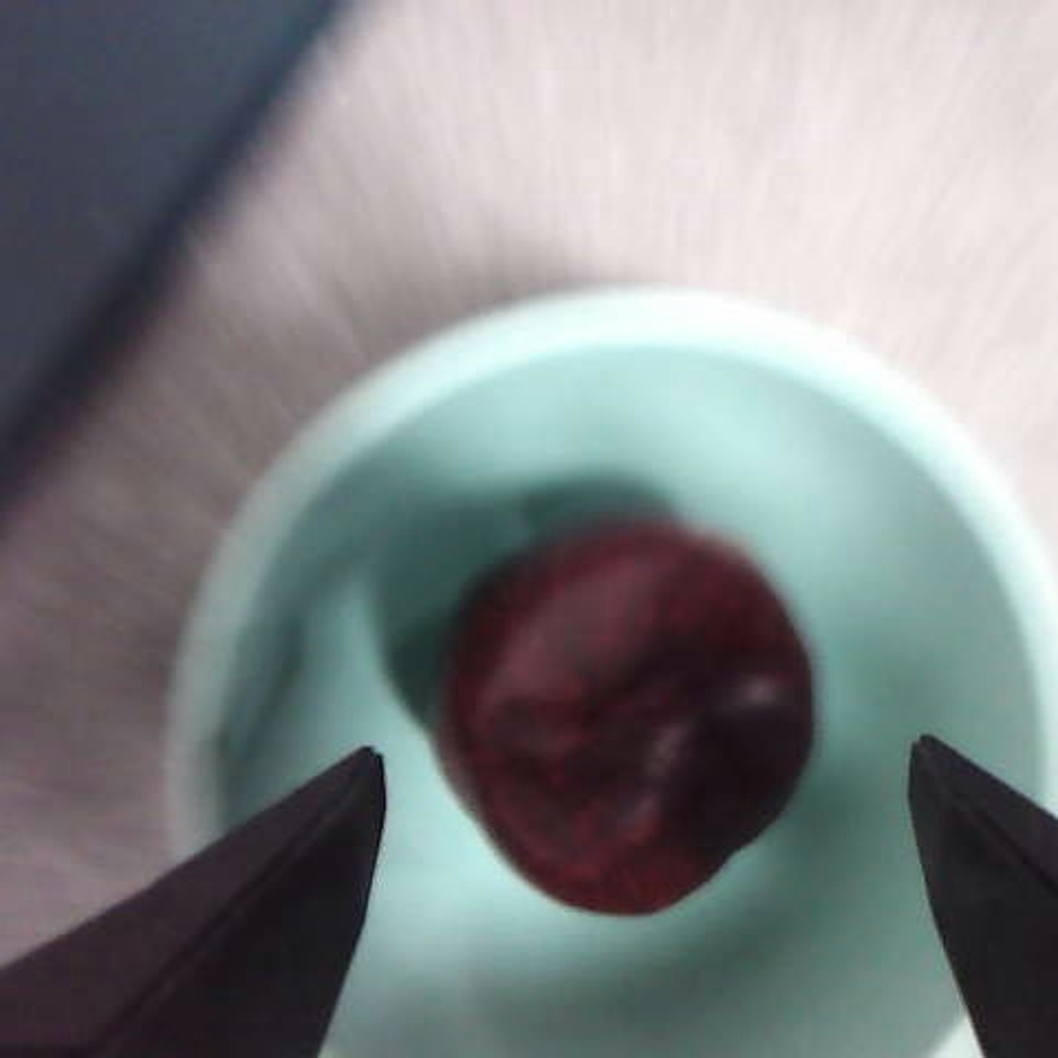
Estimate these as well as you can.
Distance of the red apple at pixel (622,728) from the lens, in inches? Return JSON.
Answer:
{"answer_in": 5.2}
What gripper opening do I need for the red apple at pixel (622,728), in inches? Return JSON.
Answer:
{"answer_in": 2.0}
